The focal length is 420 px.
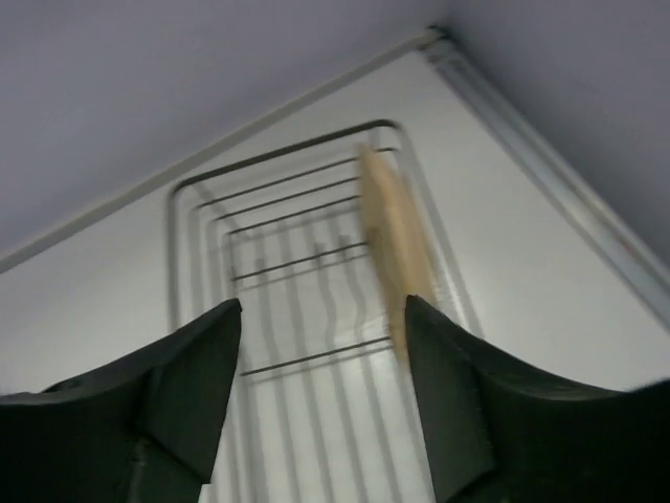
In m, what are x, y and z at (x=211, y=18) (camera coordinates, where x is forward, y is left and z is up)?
(0.449, 0.137, 0.258)

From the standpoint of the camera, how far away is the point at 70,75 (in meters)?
0.436

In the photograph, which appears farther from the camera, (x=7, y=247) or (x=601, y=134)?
(x=7, y=247)

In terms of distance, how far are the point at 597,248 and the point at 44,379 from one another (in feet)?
2.072

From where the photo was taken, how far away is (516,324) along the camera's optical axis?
405 mm

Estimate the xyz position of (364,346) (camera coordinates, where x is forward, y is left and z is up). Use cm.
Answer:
(42.7, -2.9, -9.4)

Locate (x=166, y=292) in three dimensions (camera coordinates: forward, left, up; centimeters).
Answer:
(49.6, 20.4, -4.6)

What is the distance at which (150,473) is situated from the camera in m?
0.078

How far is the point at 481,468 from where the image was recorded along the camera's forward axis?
2.83 inches

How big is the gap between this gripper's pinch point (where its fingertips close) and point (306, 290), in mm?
316

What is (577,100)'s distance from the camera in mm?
422

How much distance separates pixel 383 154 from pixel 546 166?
0.620 feet

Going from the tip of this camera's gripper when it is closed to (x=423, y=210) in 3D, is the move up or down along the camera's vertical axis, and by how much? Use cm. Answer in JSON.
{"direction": "up", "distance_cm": 7.0}

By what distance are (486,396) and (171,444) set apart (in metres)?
0.066

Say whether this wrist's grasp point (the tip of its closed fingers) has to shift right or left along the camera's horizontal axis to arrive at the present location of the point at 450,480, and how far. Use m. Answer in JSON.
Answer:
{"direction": "right", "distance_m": 0.031}

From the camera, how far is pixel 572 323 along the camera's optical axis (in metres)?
0.396

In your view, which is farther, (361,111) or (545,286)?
(361,111)

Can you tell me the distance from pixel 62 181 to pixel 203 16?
28.5 centimetres

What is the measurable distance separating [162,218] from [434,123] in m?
0.371

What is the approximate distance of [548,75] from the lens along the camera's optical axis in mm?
444

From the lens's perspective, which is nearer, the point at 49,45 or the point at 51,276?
the point at 49,45

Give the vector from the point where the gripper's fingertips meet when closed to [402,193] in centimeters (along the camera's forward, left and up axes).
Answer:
(12.8, -4.9, 6.0)

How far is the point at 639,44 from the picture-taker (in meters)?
0.329

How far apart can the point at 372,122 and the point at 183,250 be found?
0.287 meters

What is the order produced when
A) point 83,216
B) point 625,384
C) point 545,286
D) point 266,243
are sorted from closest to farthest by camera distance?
point 625,384 < point 545,286 < point 266,243 < point 83,216

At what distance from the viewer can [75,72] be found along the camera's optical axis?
0.435m

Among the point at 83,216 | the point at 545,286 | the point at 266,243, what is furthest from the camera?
the point at 83,216
